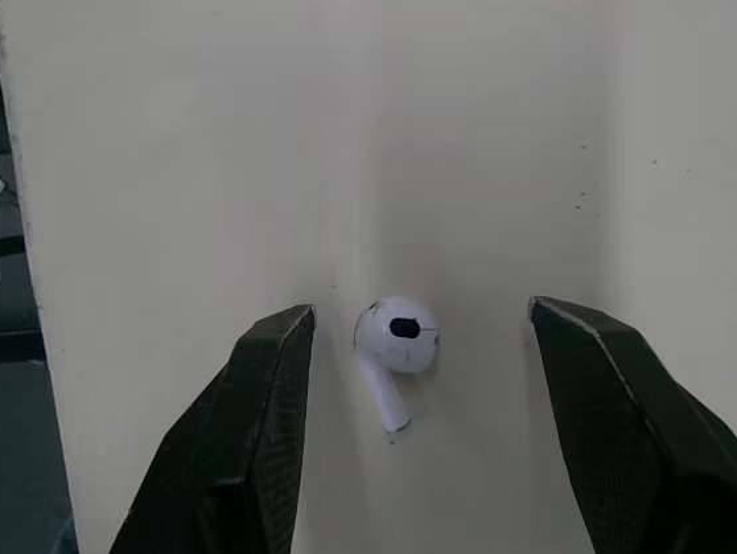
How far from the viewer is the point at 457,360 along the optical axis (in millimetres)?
109

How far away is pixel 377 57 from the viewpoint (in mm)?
103

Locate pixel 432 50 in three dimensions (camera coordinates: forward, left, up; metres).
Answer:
(0.103, -0.013, 0.046)

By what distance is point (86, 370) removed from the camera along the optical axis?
0.112 meters

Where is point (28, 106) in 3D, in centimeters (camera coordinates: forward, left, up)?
(10.6, 7.1, 3.5)

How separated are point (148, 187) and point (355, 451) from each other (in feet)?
0.235

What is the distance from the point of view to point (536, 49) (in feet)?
0.339

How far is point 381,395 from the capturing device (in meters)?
0.110

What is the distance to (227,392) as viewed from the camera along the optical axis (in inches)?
2.75

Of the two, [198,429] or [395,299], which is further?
[395,299]

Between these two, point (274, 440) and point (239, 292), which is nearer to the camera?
point (274, 440)

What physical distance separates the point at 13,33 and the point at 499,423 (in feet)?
0.426

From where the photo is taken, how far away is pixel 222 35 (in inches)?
4.05

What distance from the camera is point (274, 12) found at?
0.102 meters

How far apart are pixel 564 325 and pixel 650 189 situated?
40mm

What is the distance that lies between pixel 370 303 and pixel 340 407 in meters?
0.024

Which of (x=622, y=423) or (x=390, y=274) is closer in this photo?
(x=622, y=423)

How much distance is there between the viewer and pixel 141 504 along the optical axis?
6.1 cm

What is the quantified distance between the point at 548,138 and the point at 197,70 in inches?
2.93

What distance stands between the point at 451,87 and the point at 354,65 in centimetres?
2.0

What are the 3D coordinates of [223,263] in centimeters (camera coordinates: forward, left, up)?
(10.9, 3.1, 0.3)
